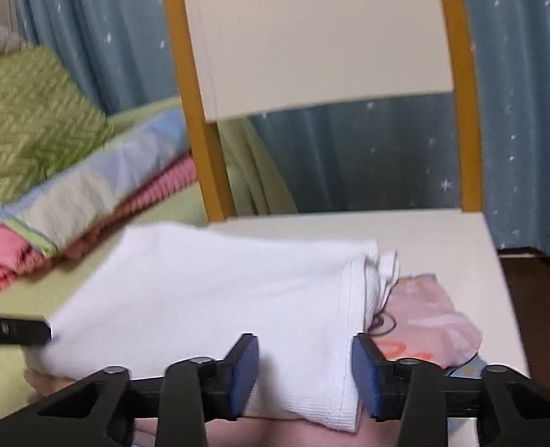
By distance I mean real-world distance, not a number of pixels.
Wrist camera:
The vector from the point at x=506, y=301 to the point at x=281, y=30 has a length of 37.7 centimeters.
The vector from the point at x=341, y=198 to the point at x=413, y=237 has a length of 60.6 centimeters.
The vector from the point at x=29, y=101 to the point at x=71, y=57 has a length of 42.0 centimeters.
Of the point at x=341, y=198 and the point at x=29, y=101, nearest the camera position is the point at x=29, y=101.
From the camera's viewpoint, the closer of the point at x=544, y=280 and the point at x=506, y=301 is the point at x=506, y=301.
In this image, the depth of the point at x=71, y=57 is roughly 100.8 centimeters.
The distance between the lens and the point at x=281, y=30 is 43.4 centimeters.
